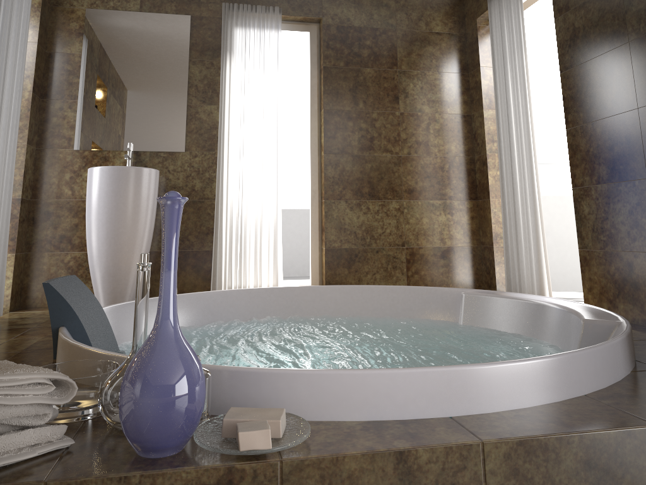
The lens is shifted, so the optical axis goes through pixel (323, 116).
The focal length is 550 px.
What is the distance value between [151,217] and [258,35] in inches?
63.4

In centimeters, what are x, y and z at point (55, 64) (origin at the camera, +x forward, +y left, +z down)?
(399, 195, -39)

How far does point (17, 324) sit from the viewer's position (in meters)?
2.93

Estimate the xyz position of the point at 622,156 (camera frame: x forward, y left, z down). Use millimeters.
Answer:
(2872, -1580, 207)

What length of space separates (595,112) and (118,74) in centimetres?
323

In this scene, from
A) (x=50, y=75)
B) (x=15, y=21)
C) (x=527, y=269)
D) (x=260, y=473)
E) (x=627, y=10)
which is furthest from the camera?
(x=50, y=75)

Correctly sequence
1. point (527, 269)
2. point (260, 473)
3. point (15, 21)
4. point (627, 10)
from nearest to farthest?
point (260, 473) → point (627, 10) → point (15, 21) → point (527, 269)

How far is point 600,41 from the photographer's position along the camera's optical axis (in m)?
3.07

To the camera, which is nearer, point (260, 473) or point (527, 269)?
point (260, 473)

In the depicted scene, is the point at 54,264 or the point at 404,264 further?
the point at 404,264

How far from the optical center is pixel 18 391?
0.84m

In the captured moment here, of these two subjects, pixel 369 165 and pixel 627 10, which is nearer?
pixel 627 10

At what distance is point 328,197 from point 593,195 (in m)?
1.86

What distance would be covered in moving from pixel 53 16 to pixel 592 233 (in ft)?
12.8

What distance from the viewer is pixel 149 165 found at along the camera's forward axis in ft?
13.0

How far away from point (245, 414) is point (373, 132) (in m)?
3.50

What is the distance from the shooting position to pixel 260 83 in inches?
168

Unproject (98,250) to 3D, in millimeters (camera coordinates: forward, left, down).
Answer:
(3427, 1410, 838)

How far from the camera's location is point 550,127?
166 inches

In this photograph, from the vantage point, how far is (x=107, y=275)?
341cm

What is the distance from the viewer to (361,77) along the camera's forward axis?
4.44 m

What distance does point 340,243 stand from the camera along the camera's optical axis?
13.5ft

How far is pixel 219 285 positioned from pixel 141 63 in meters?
1.73
